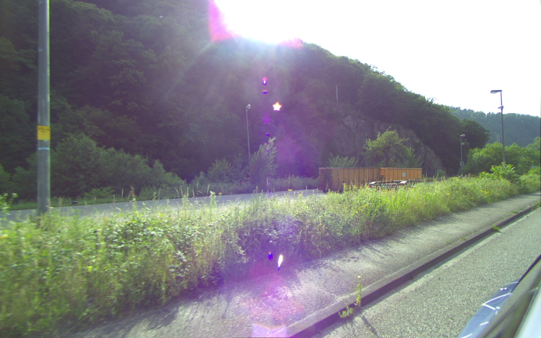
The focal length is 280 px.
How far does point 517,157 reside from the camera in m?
57.5

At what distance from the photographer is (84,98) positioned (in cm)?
7365

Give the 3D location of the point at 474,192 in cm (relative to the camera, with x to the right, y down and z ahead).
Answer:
(844, 106, 1140)

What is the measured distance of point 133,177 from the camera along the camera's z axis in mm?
29037

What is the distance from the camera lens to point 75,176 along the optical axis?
2600 centimetres

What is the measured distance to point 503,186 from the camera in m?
14.3

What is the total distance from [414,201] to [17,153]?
67181 mm

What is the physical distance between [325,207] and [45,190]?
28667 millimetres

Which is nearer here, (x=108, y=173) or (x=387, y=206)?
(x=387, y=206)

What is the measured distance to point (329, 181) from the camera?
1024 inches

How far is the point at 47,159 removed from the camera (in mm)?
27154

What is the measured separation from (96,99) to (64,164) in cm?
5848

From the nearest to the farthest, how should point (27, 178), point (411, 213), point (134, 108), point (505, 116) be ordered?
1. point (411, 213)
2. point (505, 116)
3. point (27, 178)
4. point (134, 108)

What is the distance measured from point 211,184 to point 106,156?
10578 mm

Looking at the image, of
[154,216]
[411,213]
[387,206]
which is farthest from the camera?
[154,216]

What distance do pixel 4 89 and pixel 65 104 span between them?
10.5 metres

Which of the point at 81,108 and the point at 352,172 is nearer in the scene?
the point at 352,172

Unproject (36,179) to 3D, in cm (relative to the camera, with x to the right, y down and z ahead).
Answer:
(-2127, 121, 2583)

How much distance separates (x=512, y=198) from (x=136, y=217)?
17.2 metres

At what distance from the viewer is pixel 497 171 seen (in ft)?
58.6

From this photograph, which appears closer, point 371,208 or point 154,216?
point 371,208

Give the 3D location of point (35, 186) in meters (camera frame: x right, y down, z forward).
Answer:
(-22.81, 1.97, 27.53)

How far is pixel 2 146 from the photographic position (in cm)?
5095
